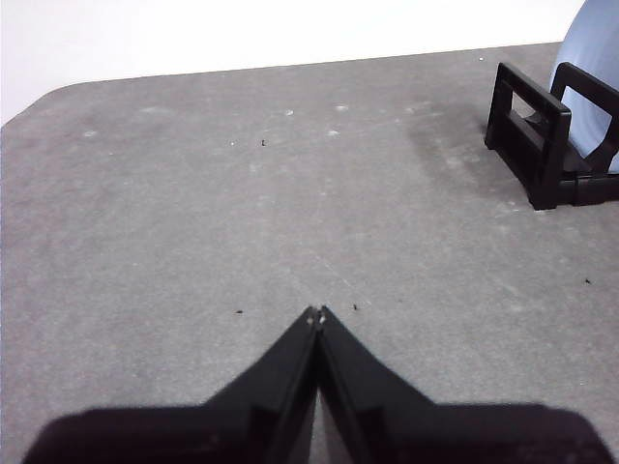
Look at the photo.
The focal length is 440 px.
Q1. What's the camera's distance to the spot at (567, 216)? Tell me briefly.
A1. About 0.328 m from the camera.

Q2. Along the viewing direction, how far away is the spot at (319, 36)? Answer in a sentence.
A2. I'd say 0.663 m.

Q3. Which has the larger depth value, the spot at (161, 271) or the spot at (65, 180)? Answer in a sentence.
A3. I'd go with the spot at (65, 180).

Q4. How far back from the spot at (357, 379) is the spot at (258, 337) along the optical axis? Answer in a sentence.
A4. Depth difference is 0.166 m.

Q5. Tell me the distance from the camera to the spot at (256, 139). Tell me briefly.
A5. 0.468 m, roughly.

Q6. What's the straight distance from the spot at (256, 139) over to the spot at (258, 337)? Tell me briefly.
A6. Approximately 0.270 m.

